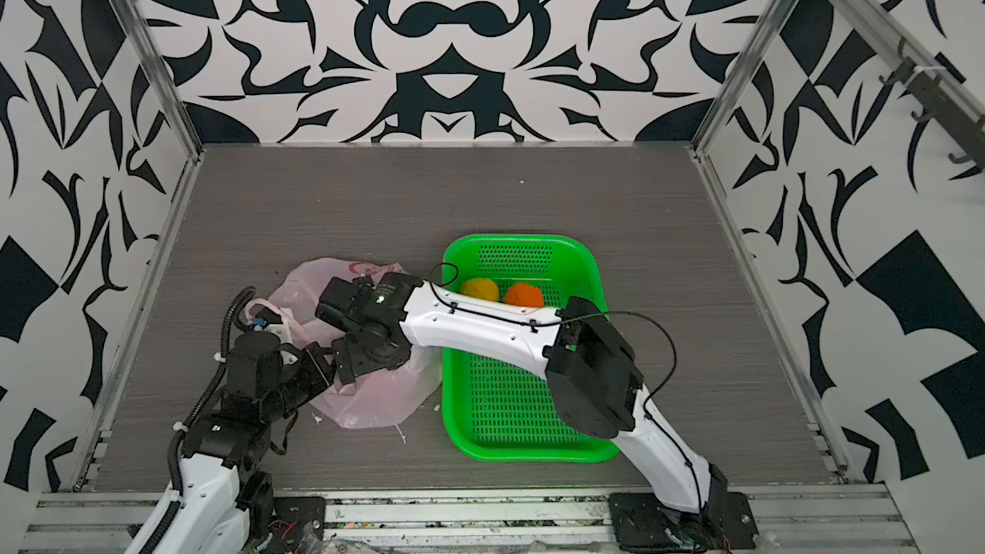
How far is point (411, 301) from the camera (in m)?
0.63
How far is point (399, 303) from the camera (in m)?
0.63
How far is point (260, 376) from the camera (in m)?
0.66
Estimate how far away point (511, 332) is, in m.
0.56
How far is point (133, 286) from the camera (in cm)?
103.6
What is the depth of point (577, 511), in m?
0.77
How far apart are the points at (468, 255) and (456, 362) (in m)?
0.20
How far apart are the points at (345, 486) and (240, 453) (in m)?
0.26
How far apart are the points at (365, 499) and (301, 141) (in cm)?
78.8
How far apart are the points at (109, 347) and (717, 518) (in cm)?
98.1
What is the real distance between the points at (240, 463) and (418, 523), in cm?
31.1
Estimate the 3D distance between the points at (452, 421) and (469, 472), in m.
0.10
